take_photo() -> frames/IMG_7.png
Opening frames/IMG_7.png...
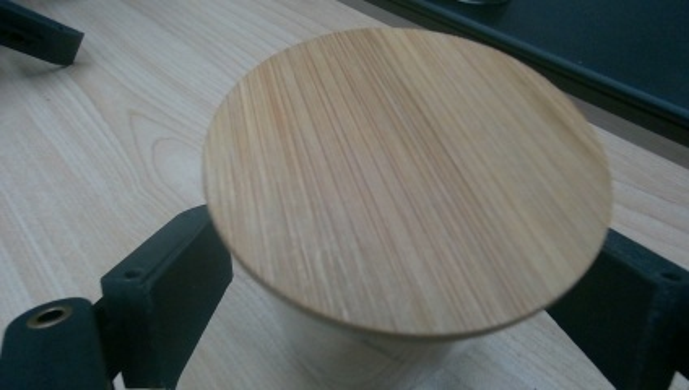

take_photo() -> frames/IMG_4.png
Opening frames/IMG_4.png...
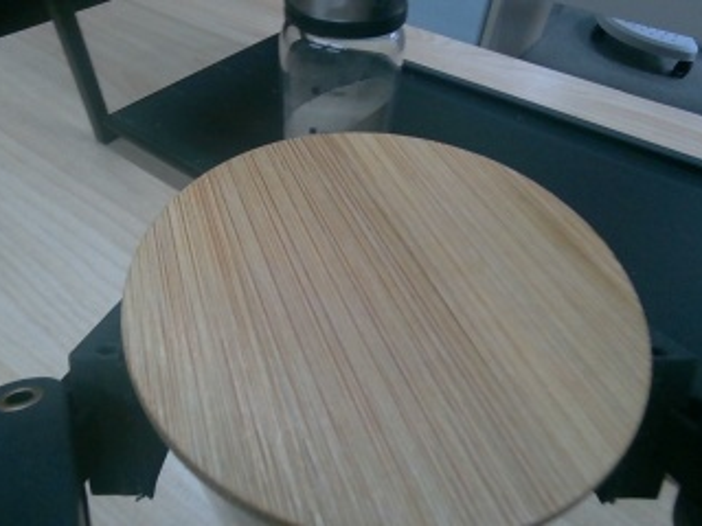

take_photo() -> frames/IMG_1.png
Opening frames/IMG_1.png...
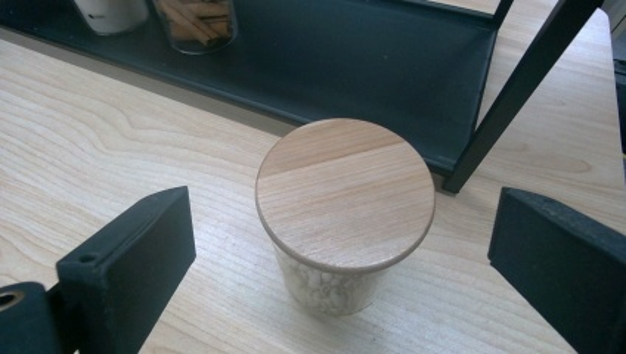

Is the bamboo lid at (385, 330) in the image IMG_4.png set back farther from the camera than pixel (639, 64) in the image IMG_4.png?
no
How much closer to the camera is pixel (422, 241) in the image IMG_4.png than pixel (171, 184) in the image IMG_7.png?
2.7 inches
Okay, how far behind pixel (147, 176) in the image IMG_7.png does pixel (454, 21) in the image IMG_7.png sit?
~2.2 inches
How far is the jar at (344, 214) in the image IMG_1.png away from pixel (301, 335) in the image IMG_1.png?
~3.5 inches
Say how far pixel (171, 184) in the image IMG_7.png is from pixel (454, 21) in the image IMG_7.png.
~7.2 inches
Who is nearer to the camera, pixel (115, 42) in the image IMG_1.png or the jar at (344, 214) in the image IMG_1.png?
the jar at (344, 214) in the image IMG_1.png
